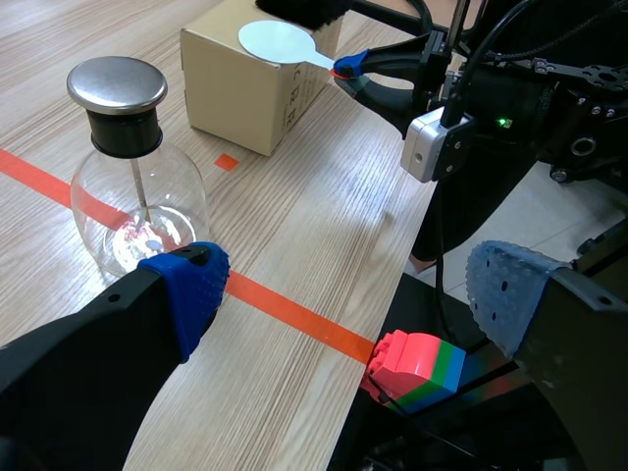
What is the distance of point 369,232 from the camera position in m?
0.38

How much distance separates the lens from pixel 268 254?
0.34 meters

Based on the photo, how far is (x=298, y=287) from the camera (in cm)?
33.2

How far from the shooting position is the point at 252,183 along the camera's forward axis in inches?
15.25

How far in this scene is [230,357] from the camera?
0.944ft

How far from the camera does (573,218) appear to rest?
5.177 ft

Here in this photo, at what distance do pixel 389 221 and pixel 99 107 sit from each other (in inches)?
10.78

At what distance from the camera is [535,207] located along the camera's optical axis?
1.57m

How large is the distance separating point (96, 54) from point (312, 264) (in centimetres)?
37.2

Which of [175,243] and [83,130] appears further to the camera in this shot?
[83,130]

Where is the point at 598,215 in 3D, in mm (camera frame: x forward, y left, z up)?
(1620, -1193, 122)

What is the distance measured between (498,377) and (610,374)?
0.18m

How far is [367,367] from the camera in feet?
1.00

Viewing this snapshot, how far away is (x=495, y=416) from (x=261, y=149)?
0.31 m

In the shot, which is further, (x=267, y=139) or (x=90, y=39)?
(x=90, y=39)

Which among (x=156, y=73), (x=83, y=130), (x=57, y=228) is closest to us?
(x=156, y=73)

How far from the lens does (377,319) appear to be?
328 millimetres

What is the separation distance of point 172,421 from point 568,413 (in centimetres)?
24.7

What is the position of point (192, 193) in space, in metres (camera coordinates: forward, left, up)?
(0.275, 0.089, 0.036)

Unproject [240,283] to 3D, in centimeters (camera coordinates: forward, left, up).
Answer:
(32.4, 6.4, -3.3)

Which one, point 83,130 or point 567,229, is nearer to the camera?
point 83,130

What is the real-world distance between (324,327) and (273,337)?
0.140 feet

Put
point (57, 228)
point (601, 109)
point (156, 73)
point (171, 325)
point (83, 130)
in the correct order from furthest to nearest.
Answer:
point (83, 130)
point (57, 228)
point (601, 109)
point (156, 73)
point (171, 325)
